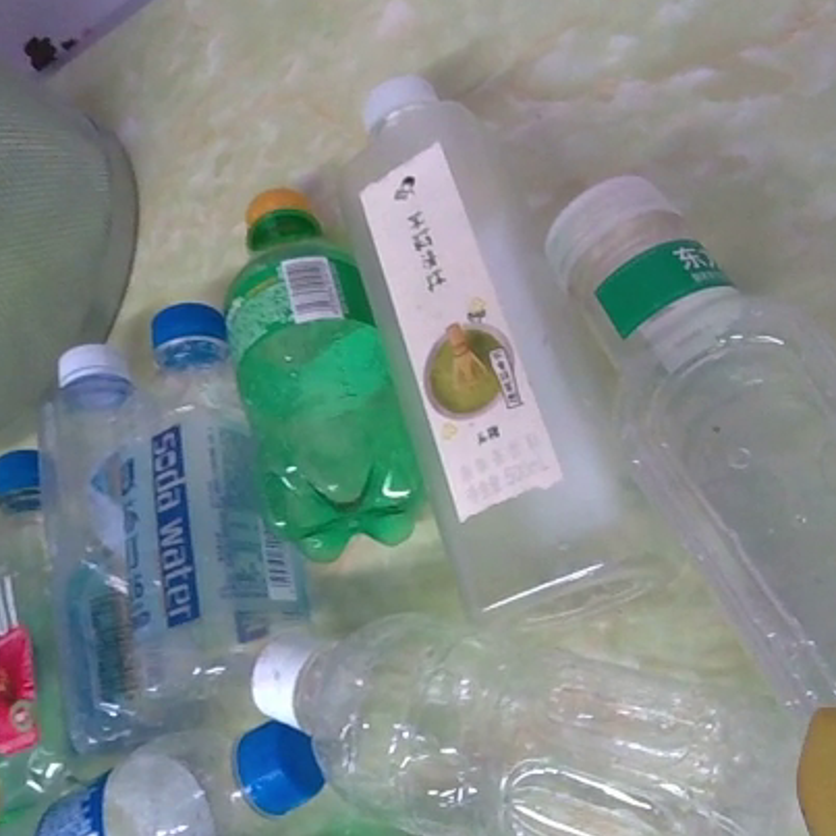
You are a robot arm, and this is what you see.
1. If objects are stored in an array ordered by image column, with index 0 at the left, which gets the last index: the green bottle at pixel (312,401) or the pale square bottle at pixel (467,380)?
the pale square bottle
2. With x increasing to the right across the image, is the x-coordinate of the pale square bottle at pixel (467,380) less than that of the green bottle at pixel (312,401)?
no
